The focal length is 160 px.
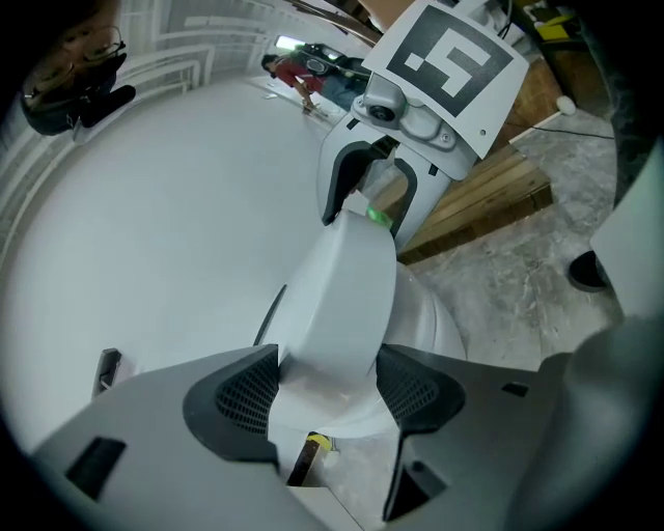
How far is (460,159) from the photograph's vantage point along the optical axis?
85 millimetres

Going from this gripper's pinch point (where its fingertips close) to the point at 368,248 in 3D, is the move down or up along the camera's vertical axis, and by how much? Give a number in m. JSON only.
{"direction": "up", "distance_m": 0.068}

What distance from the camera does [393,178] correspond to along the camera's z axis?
3.618ft

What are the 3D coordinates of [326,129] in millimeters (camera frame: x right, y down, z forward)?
(-67, -1606, 1463)

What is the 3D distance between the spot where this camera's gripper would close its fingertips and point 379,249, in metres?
0.074

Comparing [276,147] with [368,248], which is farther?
[276,147]

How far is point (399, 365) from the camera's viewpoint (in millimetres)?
67

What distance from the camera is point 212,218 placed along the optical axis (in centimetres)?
68.6

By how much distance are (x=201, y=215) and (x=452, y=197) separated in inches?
50.60

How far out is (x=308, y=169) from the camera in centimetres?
111.2

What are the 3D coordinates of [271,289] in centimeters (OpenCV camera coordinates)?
(-30.1, 11.1, 74.3)

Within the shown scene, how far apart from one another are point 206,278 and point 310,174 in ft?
3.293

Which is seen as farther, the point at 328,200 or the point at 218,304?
the point at 218,304

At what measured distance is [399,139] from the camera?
101 millimetres

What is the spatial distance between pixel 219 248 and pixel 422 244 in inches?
39.45

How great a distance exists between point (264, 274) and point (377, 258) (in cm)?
73.7

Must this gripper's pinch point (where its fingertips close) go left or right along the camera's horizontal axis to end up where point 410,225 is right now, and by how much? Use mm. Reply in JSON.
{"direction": "right", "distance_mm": 65}

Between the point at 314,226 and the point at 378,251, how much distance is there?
0.909 m

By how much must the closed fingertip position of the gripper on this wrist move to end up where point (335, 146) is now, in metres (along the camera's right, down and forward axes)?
(-0.005, -0.168, 0.017)

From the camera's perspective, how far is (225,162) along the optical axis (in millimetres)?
798

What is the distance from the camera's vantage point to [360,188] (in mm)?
1369

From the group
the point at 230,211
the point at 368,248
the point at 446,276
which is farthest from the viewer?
the point at 230,211

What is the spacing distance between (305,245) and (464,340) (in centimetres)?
87.2

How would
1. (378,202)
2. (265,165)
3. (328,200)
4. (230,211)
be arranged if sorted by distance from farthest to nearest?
(378,202)
(265,165)
(230,211)
(328,200)

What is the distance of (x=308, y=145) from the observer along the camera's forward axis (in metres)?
1.214

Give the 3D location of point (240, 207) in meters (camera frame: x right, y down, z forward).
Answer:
(-0.516, -0.336, 0.775)

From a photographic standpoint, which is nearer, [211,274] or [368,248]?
[368,248]
